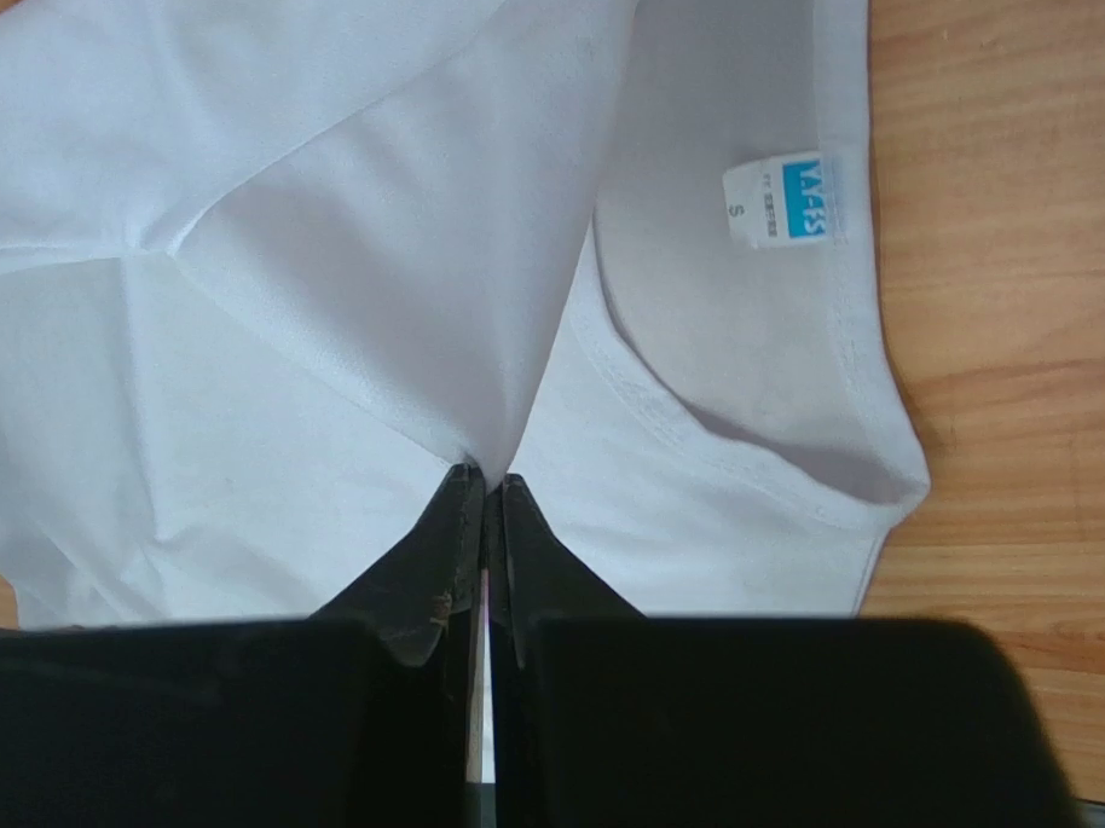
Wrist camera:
- Measuring sideways from the small blue label at 782,196, which edge of the frame, left or right, could a ruler reach only in the longest distance?
- left
- Treating the image as a 2D array with row 0 at the bottom, is the collar at 715,453 in a lower-numbered row than the small blue label at 782,196?
- yes
- Suppose a sheet of paper hides the photo's right half. Would most of the small blue label at 782,196 be hidden?
- yes
